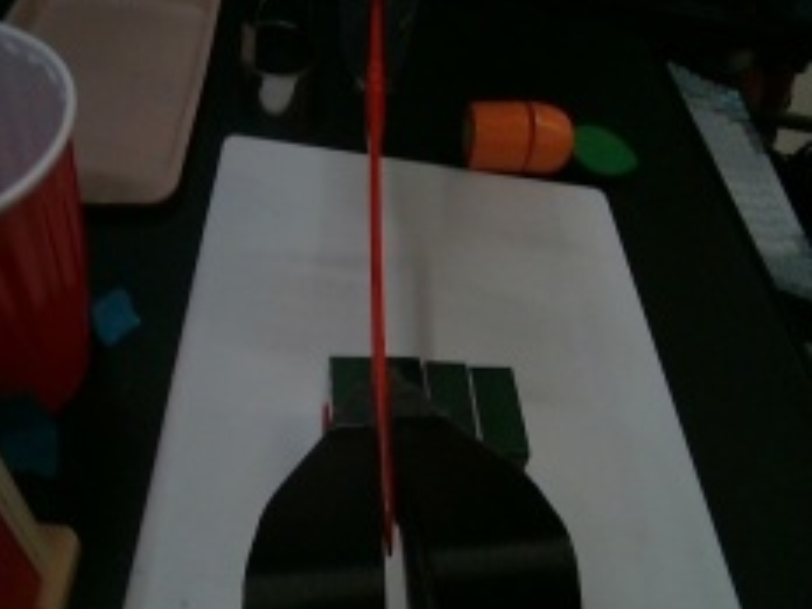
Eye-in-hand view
Compare the depth of the board and the orange toy. Which is farther?
Answer: the orange toy
Please compute the straight-line distance between the board at x=281, y=278 and the orange toy at x=519, y=131.
Answer: 18.6 cm
